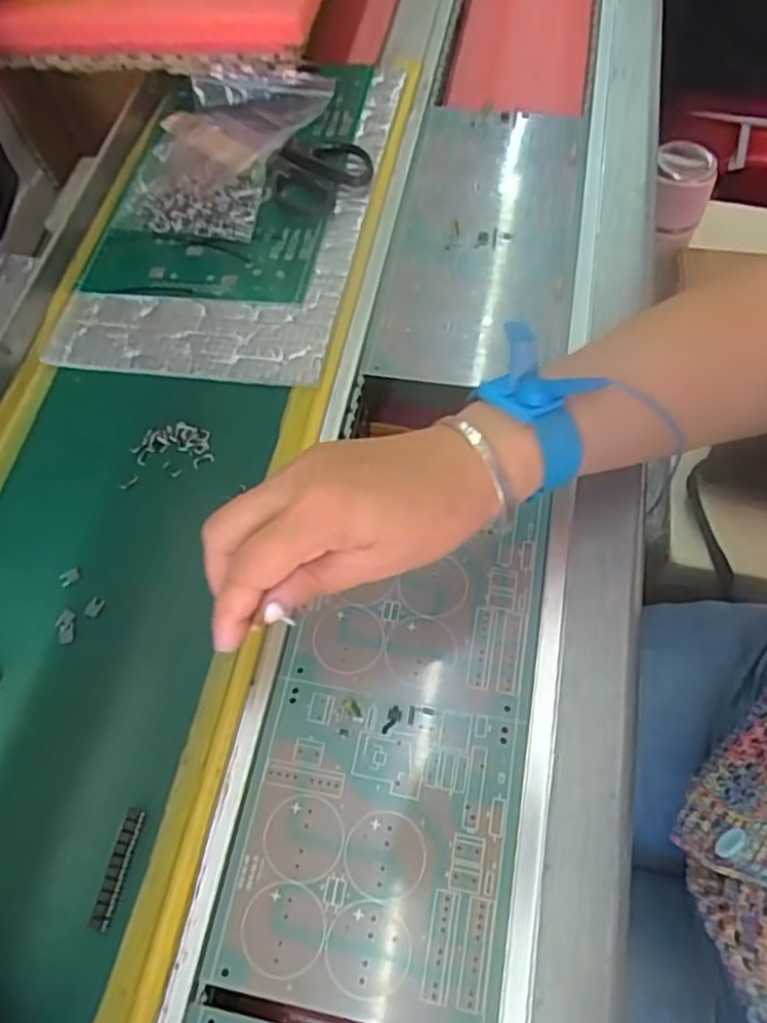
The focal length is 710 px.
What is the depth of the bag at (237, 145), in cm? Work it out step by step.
Edges: (113, 226), (333, 78)
Real span ≈ 18.8 cm
Span in the image = √((333 - 113)² + (226 - 78)²) = 265 px
Distance from the camera = focal length · real span / span in the image = 710 · 18.8 / 265 = 50.4 cm
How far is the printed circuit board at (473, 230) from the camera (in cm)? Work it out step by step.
Edges: (493, 112), (459, 387)
Real span ≈ 19.0 cm
Span in the image = √((493 - 459)² + (387 - 112)²) = 277 px
Distance from the camera = focal length · real span / span in the image = 710 · 19.0 / 277 = 48.7 cm
